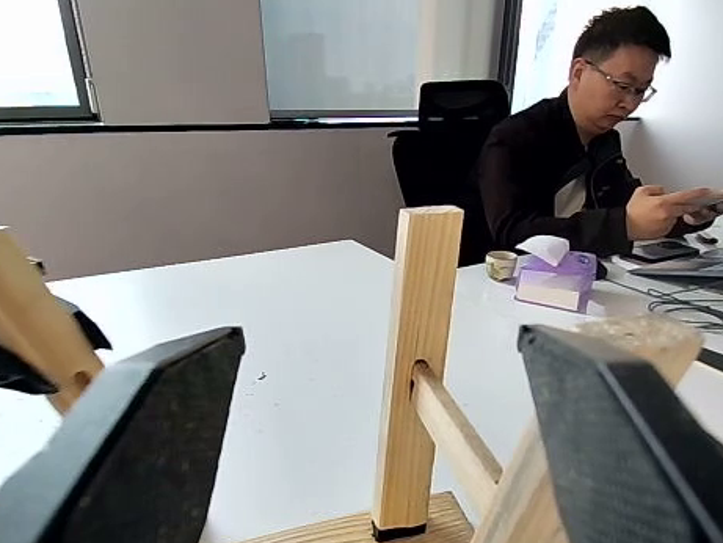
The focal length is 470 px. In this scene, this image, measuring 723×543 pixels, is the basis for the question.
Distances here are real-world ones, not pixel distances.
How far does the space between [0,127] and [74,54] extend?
0.877 feet

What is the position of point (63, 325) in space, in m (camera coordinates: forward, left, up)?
(0.287, 0.171, -0.032)

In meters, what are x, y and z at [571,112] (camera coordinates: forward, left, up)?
(1.095, -0.483, 0.363)

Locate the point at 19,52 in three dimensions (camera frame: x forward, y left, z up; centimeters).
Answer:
(132.8, 87.1, 55.6)

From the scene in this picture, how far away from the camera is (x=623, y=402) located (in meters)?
0.063

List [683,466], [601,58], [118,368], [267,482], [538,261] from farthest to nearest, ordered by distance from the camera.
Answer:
[601,58] > [538,261] > [267,482] > [118,368] > [683,466]

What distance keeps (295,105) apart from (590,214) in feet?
3.653

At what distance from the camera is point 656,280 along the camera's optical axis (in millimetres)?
803

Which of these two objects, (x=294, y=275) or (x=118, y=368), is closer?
(x=118, y=368)

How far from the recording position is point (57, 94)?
138.2cm

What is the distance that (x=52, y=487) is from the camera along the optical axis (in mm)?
58

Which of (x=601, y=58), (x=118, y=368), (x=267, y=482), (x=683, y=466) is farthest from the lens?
(x=601, y=58)

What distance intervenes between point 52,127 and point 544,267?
1254mm

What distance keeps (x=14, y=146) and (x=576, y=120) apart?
53.06 inches

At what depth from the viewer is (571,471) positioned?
0.078 meters

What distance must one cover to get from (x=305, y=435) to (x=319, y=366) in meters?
0.129

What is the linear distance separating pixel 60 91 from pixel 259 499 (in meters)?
1.411

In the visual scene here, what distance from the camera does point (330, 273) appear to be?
2.832 feet

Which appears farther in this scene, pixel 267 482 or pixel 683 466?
pixel 267 482

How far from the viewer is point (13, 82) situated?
52.77 inches

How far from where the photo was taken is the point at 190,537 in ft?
0.263

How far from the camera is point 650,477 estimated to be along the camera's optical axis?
56 millimetres

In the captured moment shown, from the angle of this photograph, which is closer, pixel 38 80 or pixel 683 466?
pixel 683 466
